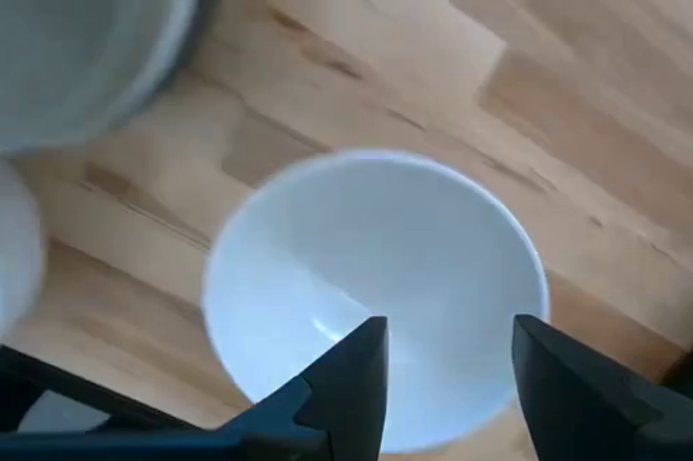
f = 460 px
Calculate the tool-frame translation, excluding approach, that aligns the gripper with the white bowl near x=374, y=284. The gripper should go 3 centimeters left and 5 centimeters down.
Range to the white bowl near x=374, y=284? It's roughly 26 centimeters from the lens.
